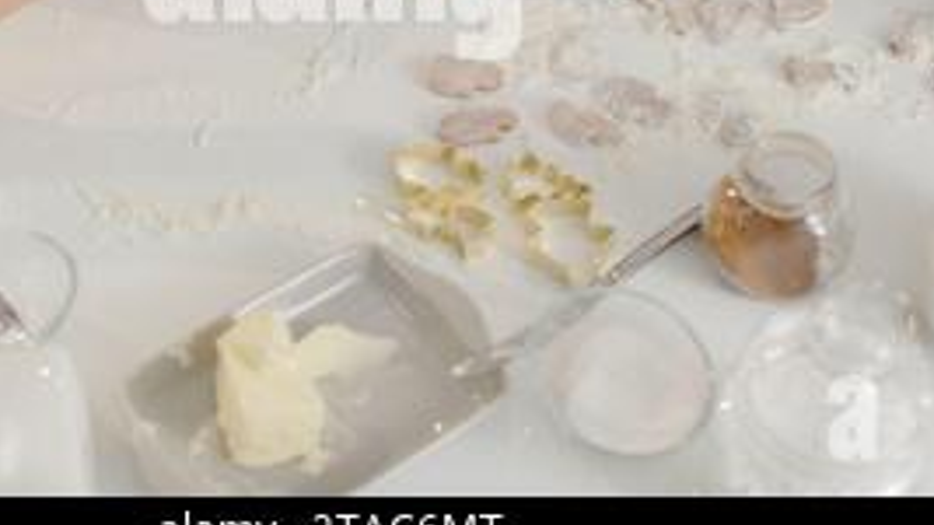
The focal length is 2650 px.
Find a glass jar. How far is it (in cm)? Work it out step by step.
Pixel: (830, 400)
Endpoints: (725, 488), (914, 330)
Size in pixels = √((914 − 725)² + (488 − 330)²) = 246 px
Actual size ≈ 13.0 cm
Distance = focal length × actual size ÷ size in pixels = 2650 × 13.0 ÷ 246 = 140.0 cm
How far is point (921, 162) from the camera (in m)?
1.539
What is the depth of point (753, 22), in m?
1.630
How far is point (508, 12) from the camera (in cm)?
164.1
